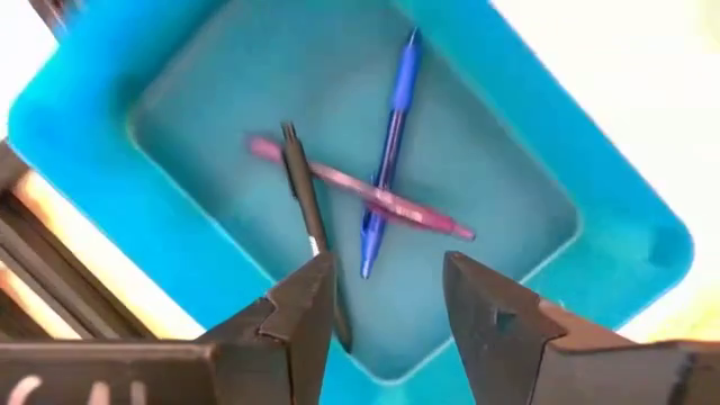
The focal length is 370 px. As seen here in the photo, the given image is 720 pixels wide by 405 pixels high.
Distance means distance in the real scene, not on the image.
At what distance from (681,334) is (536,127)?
6.60 inches

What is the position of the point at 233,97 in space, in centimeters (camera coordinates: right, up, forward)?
(-7.5, 6.3, 21.0)

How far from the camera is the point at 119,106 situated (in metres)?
0.206

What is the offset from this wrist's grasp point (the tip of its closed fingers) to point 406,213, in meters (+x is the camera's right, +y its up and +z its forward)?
(0.015, 0.015, 0.097)

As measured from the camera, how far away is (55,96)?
0.561 feet

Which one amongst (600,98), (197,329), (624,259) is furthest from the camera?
(197,329)

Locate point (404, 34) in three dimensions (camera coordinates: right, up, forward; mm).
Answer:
(23, 95, 201)

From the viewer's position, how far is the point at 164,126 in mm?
215

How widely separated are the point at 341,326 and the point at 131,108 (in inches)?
7.11

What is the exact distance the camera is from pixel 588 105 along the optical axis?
205 millimetres

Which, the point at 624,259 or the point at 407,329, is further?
the point at 407,329

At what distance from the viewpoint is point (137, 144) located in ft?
0.711

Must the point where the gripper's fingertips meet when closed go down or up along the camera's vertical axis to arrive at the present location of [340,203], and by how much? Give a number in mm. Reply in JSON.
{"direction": "up", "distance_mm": 21}

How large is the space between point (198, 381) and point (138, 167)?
21.0 cm

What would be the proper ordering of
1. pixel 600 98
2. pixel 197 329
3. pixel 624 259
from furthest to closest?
pixel 197 329 → pixel 600 98 → pixel 624 259

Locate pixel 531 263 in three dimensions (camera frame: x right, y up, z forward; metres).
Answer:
(0.103, -0.035, 0.221)

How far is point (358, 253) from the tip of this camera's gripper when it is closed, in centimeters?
11.5

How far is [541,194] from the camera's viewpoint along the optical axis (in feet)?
0.699

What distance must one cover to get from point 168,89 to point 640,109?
0.271 m

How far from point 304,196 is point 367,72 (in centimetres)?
7.8

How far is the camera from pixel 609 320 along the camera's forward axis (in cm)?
16.3

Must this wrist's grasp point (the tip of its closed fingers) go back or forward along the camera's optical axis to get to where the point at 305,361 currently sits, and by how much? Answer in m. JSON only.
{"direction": "back", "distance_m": 0.039}

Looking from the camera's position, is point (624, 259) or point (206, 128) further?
point (206, 128)

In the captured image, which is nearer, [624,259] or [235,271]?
[624,259]

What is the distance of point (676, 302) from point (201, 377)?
0.283m

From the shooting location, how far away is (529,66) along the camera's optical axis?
6.05 inches

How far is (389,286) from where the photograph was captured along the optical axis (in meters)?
0.227
